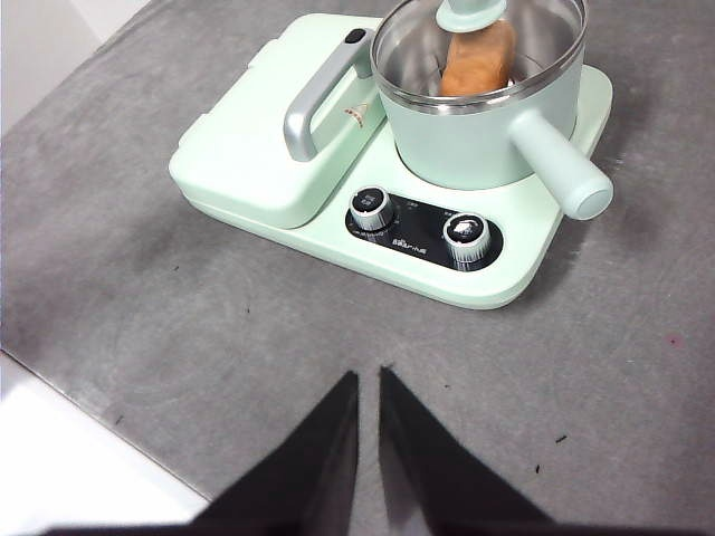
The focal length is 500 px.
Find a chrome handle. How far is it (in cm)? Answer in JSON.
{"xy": [351, 53], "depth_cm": 43.6}
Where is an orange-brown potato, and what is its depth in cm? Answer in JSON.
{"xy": [480, 58], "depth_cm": 37.1}
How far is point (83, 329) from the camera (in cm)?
51.4
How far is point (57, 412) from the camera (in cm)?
46.6
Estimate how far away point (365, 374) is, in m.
0.406
